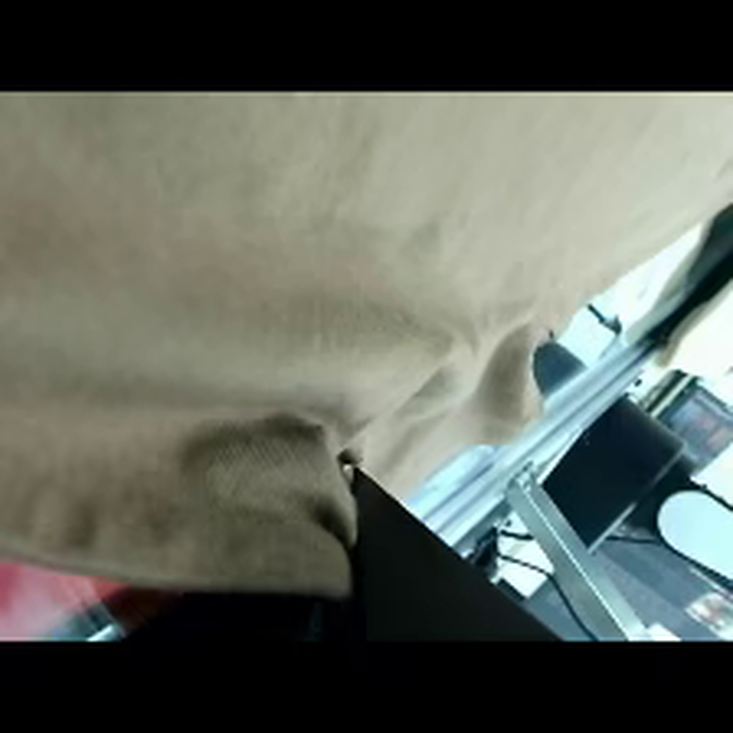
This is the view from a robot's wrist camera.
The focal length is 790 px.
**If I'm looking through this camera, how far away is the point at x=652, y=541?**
~683 mm

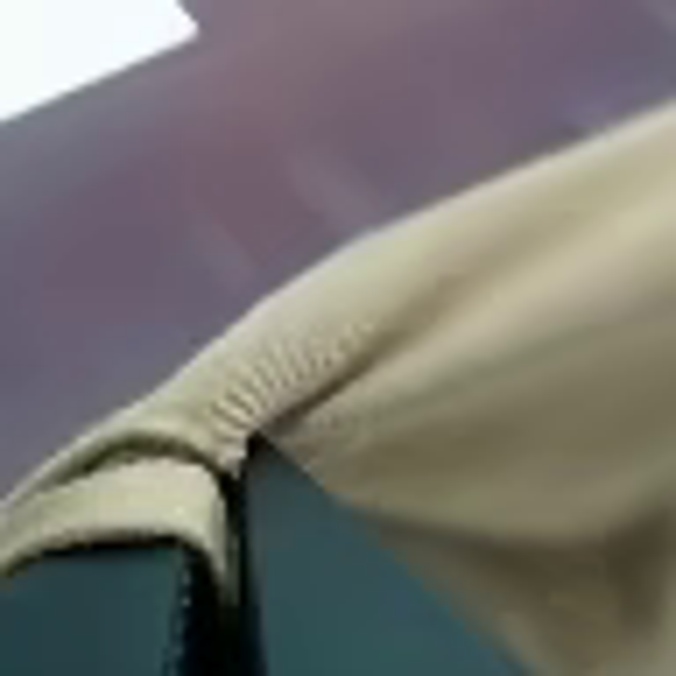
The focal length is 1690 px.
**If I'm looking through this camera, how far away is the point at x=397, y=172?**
~916 mm

